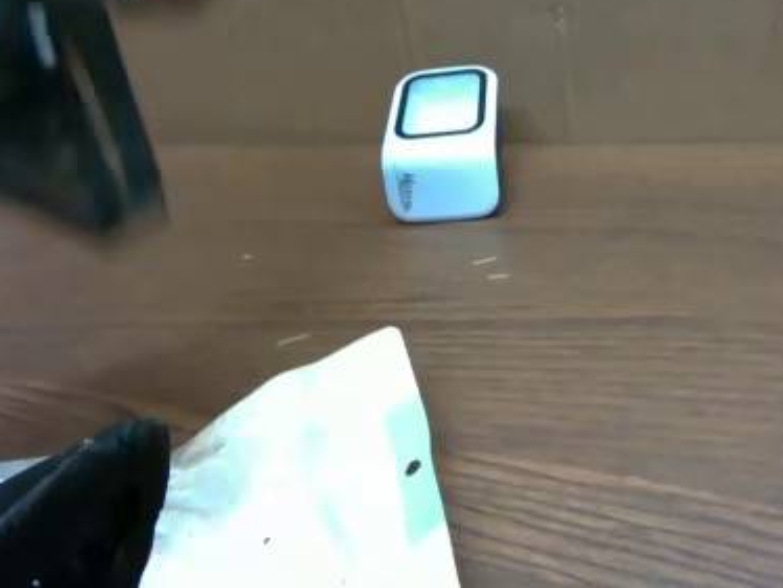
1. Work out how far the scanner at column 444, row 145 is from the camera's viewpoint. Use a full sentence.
The z-distance from the camera to the scanner at column 444, row 145 is 518 millimeters.
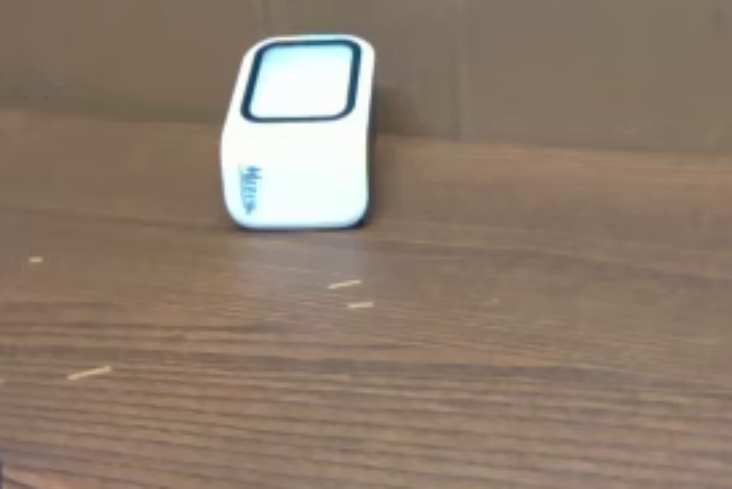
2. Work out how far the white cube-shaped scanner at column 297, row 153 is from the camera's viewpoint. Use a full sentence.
The z-distance from the camera to the white cube-shaped scanner at column 297, row 153 is 519 millimeters.
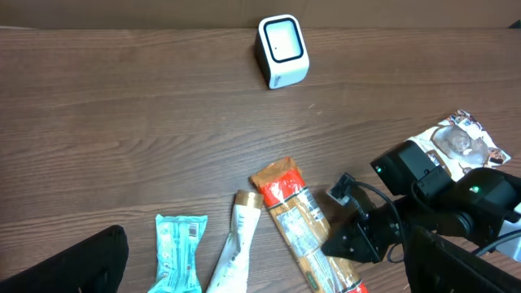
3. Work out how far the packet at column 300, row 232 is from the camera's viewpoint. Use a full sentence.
The z-distance from the camera to the packet at column 300, row 232 is 468 millimeters.
